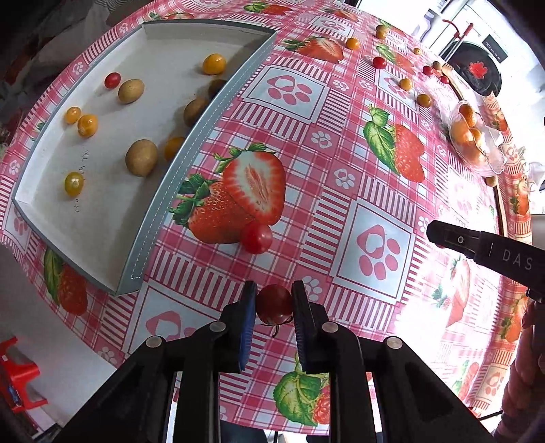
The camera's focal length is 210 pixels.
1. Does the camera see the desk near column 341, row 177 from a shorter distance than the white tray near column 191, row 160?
no
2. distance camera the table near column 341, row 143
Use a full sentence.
In this image, the depth of the table near column 341, row 143 is roughly 17.2 centimetres.
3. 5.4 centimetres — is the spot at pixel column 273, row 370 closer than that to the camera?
no
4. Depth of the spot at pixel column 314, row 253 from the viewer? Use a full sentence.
In this image, the depth of the spot at pixel column 314, row 253 is roughly 15.3 centimetres.
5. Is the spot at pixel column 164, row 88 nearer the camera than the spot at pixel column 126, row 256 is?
no
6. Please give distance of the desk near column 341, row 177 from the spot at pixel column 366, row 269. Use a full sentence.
The distance from the desk near column 341, row 177 to the spot at pixel column 366, row 269 is 7.8 centimetres.
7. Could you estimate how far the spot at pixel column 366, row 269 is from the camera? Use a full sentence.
The distance from the camera to the spot at pixel column 366, row 269 is 15.6 centimetres.
